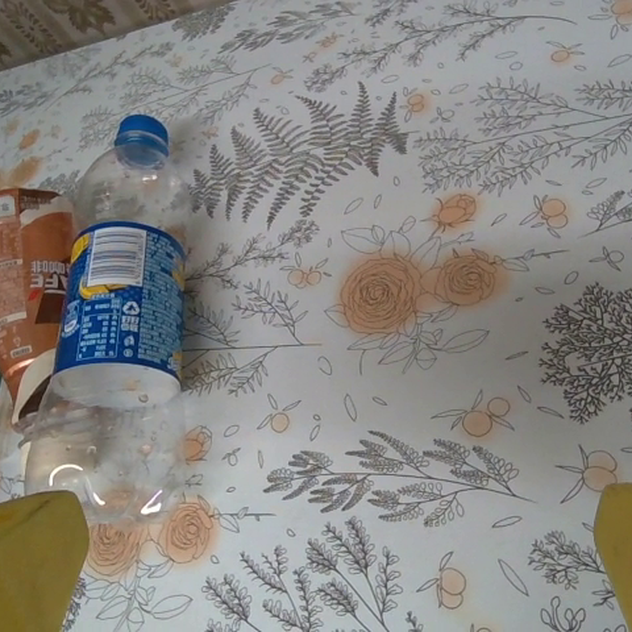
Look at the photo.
- In the camera's frame, with x right, y forward, z up, what is the (x, y, z) position of the label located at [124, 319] in inches?
= (-3.7, 9.0, -0.1)
- Express the blue-labelled bottle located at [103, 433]'s location in a fingertip-centered frame whose axes match the camera (x right, y forward, z up). Units: inches.
= (-4.5, 6.3, -0.9)
